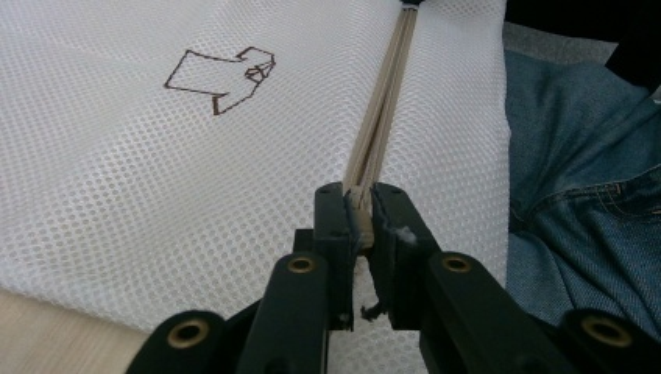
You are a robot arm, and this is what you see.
> Need depth of the zipper seen at (x=382, y=117) from the camera. (in metres)
0.190 m
> The zipper seen at (x=382, y=117) is how far from the surface at (x=523, y=112) (metres)?
0.187 m
> Say whether the surface at (x=374, y=335) is located less than 0.3 m from the camera that shot this. Write 1 for yes and 0 for no.
1
> From where this photo was taken, how far away is the surface at (x=16, y=103) (metres)?
0.191 m
> How far away does the surface at (x=387, y=268) sit from the point where this was shot (metres)?
0.083 m
> Is the surface at (x=523, y=112) set back farther from the camera than the surface at (x=460, y=91)? Write 1 for yes and 0 for no.
1
> How far is it from the surface at (x=387, y=268) over to the surface at (x=460, y=91) (metres)?
0.158 m
